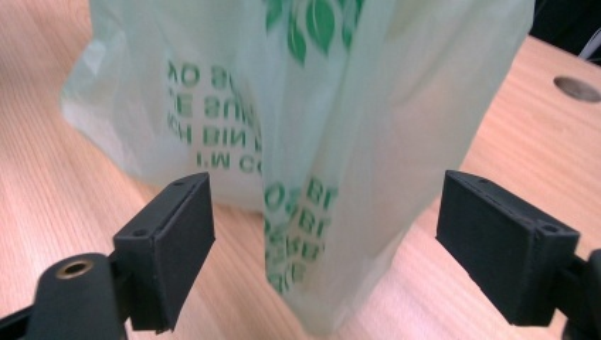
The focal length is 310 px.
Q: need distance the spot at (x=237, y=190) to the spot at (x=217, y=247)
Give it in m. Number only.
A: 0.035
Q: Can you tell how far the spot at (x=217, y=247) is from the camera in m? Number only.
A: 0.177
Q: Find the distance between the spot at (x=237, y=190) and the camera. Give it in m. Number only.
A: 0.176
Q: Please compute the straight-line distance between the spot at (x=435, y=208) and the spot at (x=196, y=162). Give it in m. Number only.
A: 0.161
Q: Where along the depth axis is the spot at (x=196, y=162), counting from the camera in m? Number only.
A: 0.169
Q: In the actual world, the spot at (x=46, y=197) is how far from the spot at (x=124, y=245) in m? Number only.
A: 0.170
